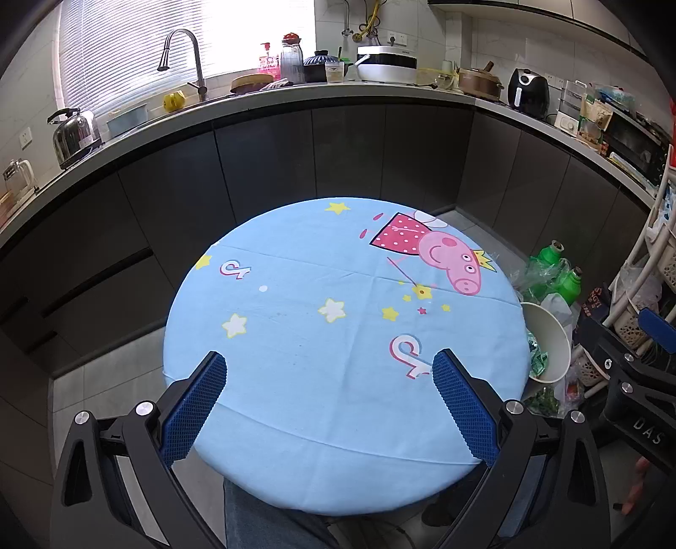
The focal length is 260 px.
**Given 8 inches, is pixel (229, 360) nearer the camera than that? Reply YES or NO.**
NO.

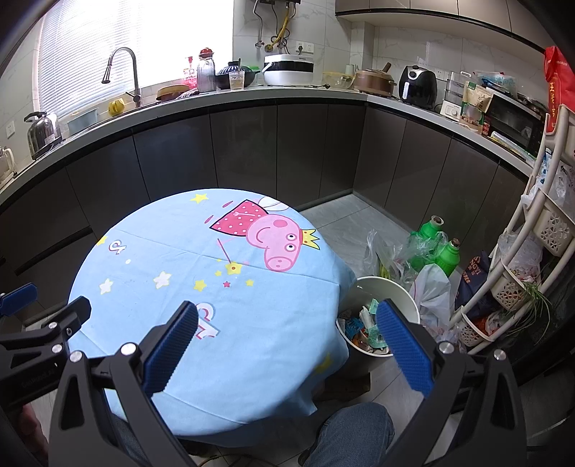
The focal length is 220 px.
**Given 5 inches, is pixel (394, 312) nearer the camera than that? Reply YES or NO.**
YES.

